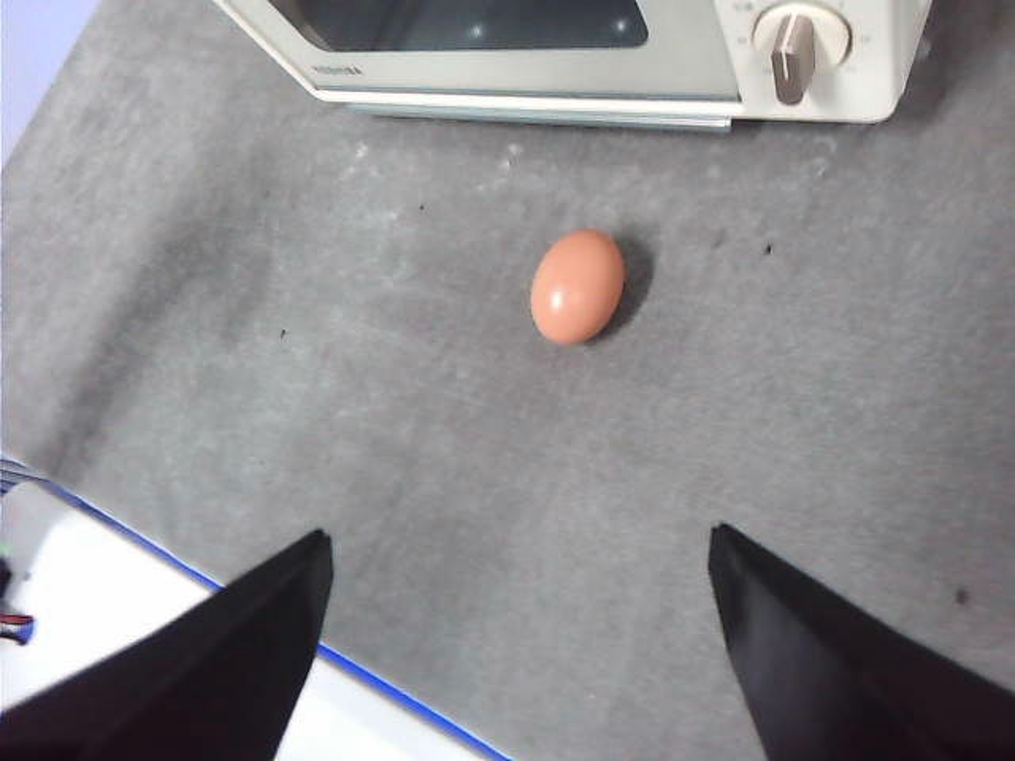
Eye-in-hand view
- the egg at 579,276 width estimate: 4.1 centimetres.
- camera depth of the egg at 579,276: 33.4 centimetres.
